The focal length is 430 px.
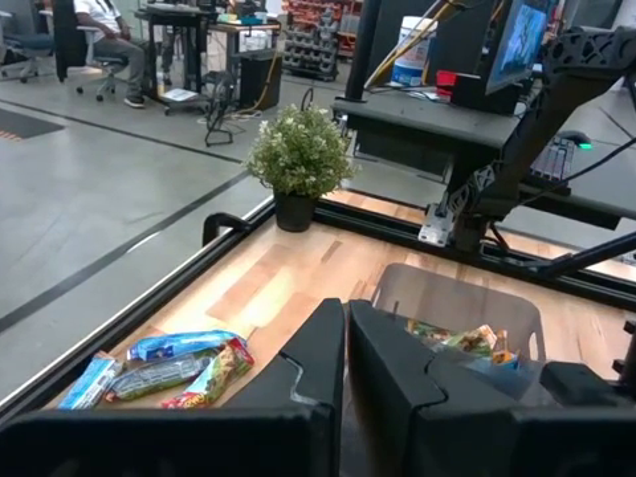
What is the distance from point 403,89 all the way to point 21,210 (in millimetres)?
2111

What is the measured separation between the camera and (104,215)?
7.539ft

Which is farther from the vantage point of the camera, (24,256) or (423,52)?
(24,256)

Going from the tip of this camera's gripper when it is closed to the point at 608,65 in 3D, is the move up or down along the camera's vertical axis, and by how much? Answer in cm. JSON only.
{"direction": "up", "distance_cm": 19.5}

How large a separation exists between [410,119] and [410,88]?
34.3 cm

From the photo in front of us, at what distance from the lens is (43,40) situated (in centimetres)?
410.3

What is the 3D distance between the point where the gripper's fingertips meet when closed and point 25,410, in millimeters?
428

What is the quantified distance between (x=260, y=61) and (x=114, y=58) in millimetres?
1360

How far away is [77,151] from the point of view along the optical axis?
2967mm

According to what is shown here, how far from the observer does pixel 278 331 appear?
1.733ft

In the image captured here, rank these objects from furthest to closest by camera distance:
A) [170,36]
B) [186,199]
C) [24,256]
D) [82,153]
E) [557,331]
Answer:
1. [170,36]
2. [82,153]
3. [186,199]
4. [24,256]
5. [557,331]

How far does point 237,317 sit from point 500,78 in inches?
43.90

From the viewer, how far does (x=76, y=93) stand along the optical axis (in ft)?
13.353

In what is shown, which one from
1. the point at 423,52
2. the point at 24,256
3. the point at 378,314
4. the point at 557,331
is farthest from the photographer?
the point at 24,256

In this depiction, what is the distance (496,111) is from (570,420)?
57.84 inches

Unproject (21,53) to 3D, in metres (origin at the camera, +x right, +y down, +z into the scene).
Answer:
(-2.952, -1.842, 4.171)

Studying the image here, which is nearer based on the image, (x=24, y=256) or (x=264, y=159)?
(x=264, y=159)

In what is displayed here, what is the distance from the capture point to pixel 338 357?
0.239 ft

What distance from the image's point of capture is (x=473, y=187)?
701mm

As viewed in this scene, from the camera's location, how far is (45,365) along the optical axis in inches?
57.36

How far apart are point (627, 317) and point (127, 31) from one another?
164.96 inches

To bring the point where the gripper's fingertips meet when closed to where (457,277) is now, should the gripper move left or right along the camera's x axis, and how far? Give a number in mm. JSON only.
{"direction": "right", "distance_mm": 209}

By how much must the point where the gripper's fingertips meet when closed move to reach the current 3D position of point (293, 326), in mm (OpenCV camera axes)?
(-38, 90, 428)

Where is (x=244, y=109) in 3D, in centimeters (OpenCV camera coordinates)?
(-67.0, -117.1, 389.1)

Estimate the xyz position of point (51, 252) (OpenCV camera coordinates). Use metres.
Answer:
(-1.268, 0.066, 1.989)

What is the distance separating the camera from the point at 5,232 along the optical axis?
6.861ft

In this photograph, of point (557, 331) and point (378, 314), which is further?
point (557, 331)
